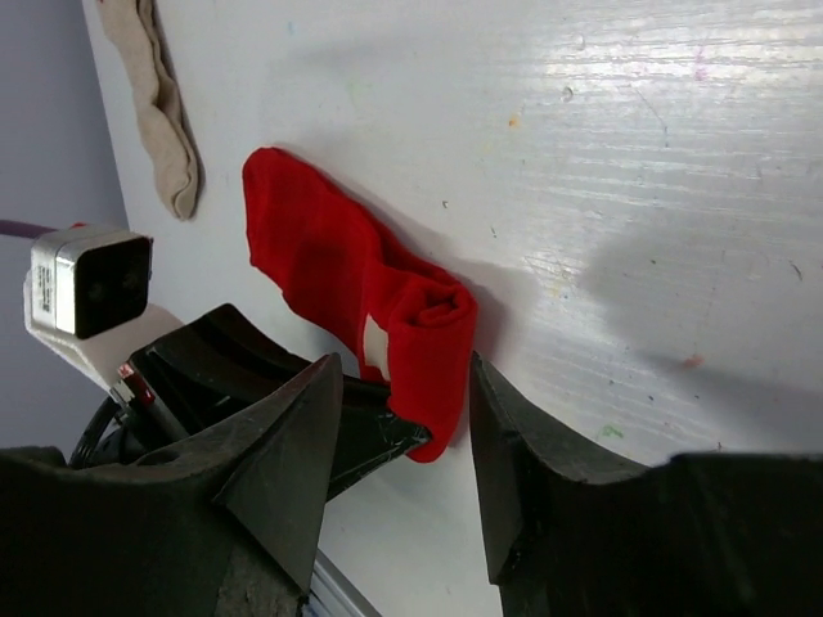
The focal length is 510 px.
If the gripper were directly over the beige sock located at (130, 26) but should be over the red sock located at (341, 269), which way should it shift to correct the error, left or right?
right
If the beige sock located at (130, 26) and the red sock located at (341, 269) swapped places, which way would the red sock located at (341, 269) have to move across the image, right or left?
left
Scanning this photo from top to bottom, which of the beige sock located at (130, 26) or the red sock located at (341, 269) do you reach last?
the red sock
In a re-render with exponential distance fog, which would show stronger contrast, the beige sock located at (130, 26) or the red sock located at (341, 269)?
the red sock
